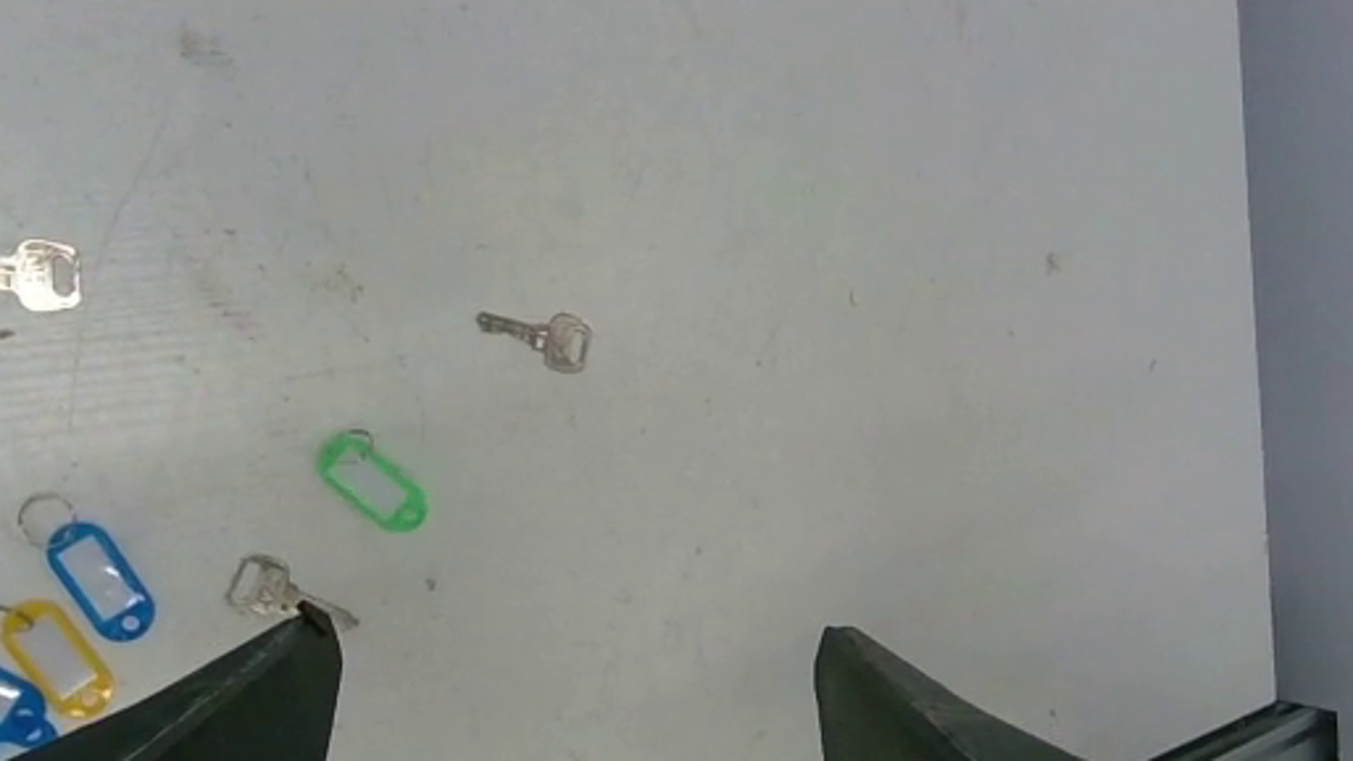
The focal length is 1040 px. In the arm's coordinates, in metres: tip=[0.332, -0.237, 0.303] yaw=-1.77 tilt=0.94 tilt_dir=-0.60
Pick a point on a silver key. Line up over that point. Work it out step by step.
Silver key: at (40, 275)
Where the gripper would land: (261, 534)
Offset right in the image ≈ -0.076 m
Offset up in the image ≈ 0.094 m
Image right, in the arm's axes = (cos(yaw), sin(yaw)) = (cos(-1.77), sin(-1.77)) = (-0.198, -0.980)
Image up, in the arm's axes = (-sin(yaw), cos(yaw)) = (0.980, -0.198)
Move = offset right · image right + offset up · image up = -0.076 · (-0.198, -0.980) + 0.094 · (0.980, -0.198) = (0.107, 0.056) m
Goal = tip + move = (0.332, -0.237) + (0.107, 0.056) = (0.439, -0.181) m
Distance to move = √(0.107² + 0.056²) = 0.121 m
Lined up to begin with (within 0.02 m)? 0.121 ≥ 0.02, so no
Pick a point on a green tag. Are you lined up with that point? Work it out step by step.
Green tag: at (361, 475)
Where the gripper would land: (261, 534)
Offset right in the image ≈ 0.039 m
Offset up in the image ≈ 0.023 m
Image right, in the arm's axes = (cos(yaw), sin(yaw)) = (cos(-1.77), sin(-1.77)) = (-0.198, -0.980)
Image up, in the arm's axes = (-sin(yaw), cos(yaw)) = (0.980, -0.198)
Move = offset right · image right + offset up · image up = 0.039 · (-0.198, -0.980) + 0.023 · (0.980, -0.198) = (0.015, -0.043) m
Goal = tip + move = (0.332, -0.237) + (0.015, -0.043) = (0.347, -0.280) m
Distance to move = √(0.015² + (-0.043)²) = 0.046 m
Lined up (within 0.02 m)? 0.046 ≥ 0.02, so no
